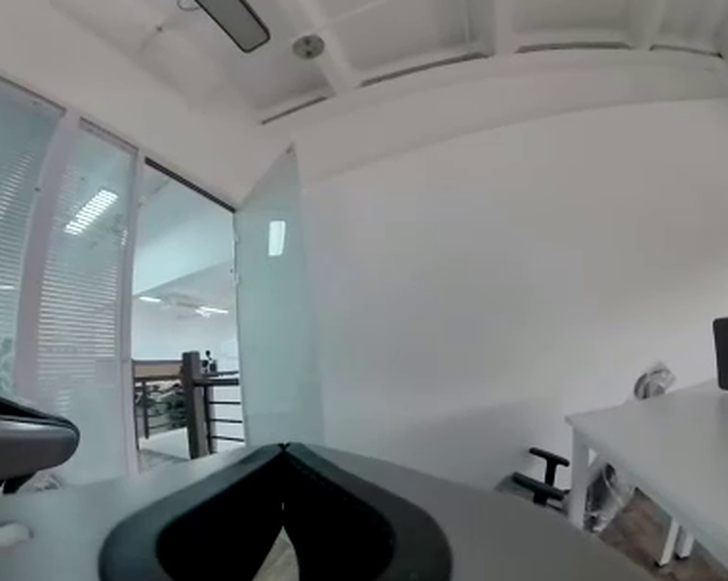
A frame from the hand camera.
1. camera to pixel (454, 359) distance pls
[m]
1.627 metres.
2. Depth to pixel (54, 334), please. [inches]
25.1 inches.
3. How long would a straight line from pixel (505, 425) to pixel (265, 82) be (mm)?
3173 millimetres.
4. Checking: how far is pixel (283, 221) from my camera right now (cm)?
145.1 centimetres.
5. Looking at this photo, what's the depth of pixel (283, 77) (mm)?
2212 millimetres.
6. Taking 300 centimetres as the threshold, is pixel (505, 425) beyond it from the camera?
No.
